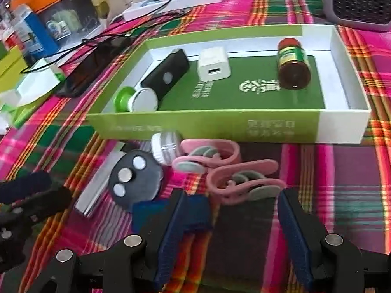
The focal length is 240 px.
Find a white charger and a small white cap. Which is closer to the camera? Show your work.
White charger: pixel (213, 65), depth: about 23.8 cm
Small white cap: pixel (166, 145), depth: about 16.8 cm
Depths: 16.8 < 23.8
Closer to the camera: small white cap
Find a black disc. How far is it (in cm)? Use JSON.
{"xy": [133, 178], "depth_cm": 16.0}
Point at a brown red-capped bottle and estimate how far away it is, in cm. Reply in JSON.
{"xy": [292, 63], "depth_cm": 19.8}
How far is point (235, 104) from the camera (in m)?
0.219
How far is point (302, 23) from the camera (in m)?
0.317
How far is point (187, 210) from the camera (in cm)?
10.4
